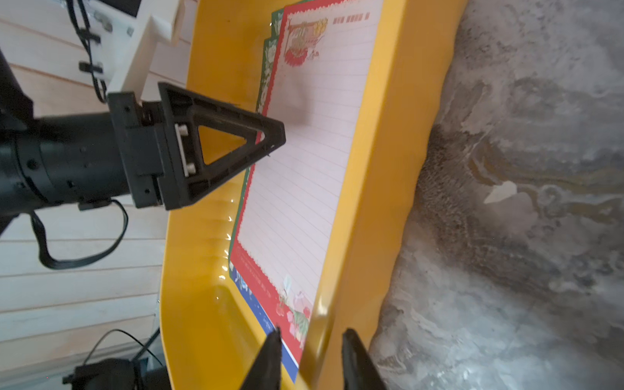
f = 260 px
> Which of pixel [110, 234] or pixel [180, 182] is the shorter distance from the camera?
Pixel [180, 182].
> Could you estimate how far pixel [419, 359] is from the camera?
~0.133 meters.
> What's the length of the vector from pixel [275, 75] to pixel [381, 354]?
~0.229 meters.
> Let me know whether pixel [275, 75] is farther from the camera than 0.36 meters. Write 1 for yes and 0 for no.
0
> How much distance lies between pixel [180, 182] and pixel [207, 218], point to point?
~0.148 meters.
